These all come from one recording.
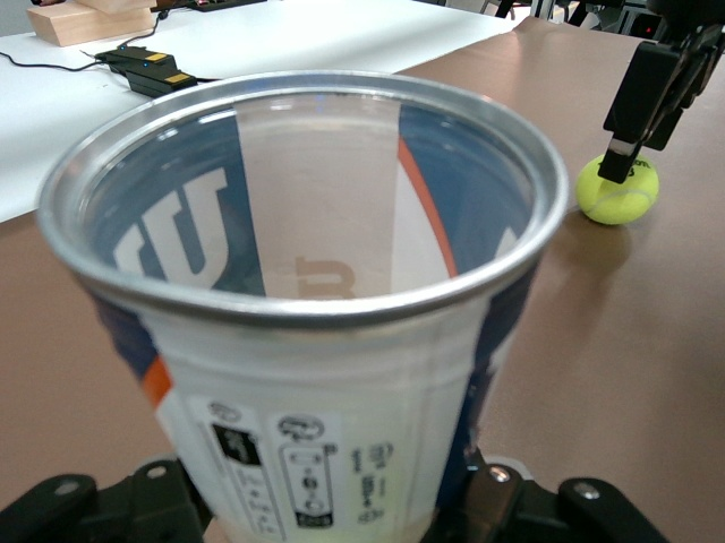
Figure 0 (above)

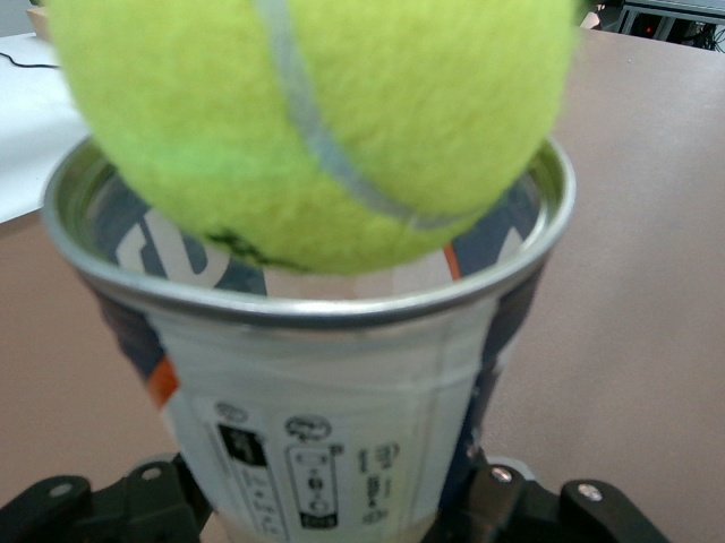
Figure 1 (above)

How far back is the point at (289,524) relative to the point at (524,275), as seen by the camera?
2.3 centimeters
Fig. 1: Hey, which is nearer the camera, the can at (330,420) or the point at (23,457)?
the can at (330,420)
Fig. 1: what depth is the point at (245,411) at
6.7 centimeters
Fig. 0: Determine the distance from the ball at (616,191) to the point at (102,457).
43.5 centimeters
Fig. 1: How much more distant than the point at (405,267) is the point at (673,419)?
12.1 centimeters
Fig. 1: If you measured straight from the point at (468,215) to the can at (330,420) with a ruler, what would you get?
4.0 centimeters
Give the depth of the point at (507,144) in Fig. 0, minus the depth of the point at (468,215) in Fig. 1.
3.6 centimeters
